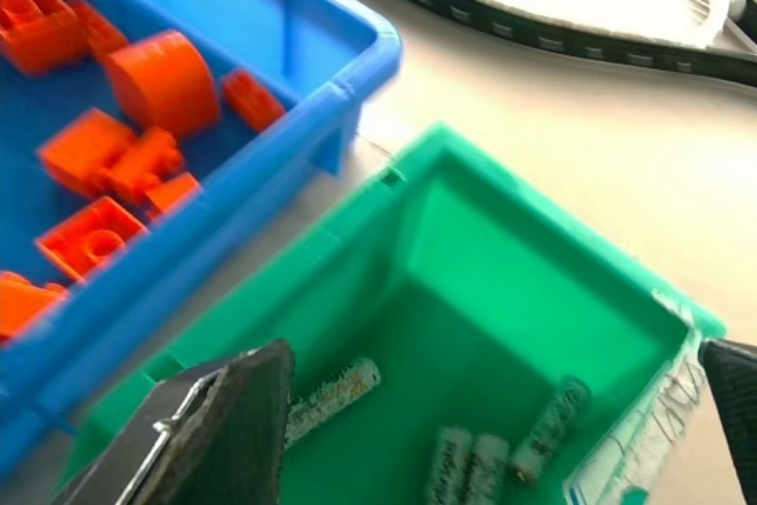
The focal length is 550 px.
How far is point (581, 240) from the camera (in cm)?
17.0
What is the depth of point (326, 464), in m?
0.190
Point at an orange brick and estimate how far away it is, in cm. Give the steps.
Position in the image: (77, 156)
Endpoints: (61, 184), (107, 115)
Apparent size = √((107 − 61)² + (184 − 115)²) = 83 px
True size ≈ 3.3 cm
Depth = focal length × true size / apparent size = 550 × 3.3 / 83 = 21.9 cm
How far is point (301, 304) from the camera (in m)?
0.157
